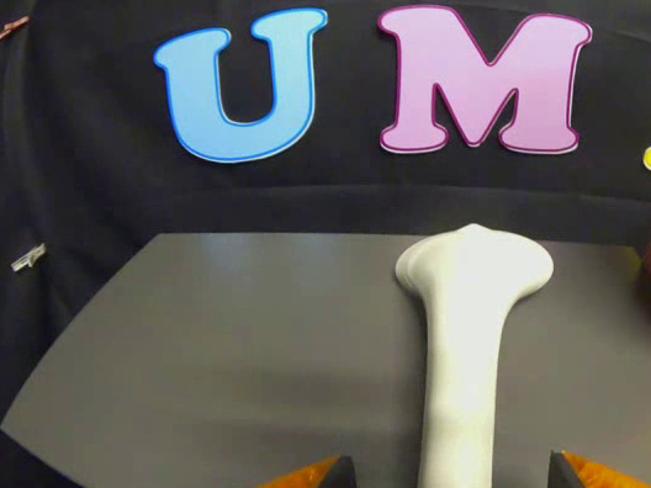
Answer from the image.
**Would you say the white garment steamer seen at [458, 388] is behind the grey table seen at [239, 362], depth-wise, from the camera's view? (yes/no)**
No.

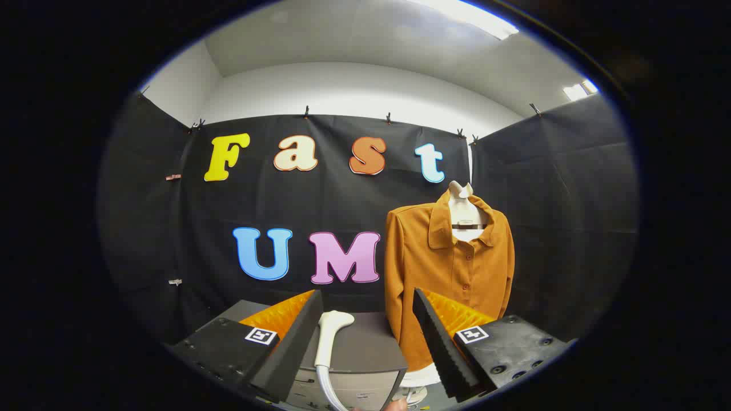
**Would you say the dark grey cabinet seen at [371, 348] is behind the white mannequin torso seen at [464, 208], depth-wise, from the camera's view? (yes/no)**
No.

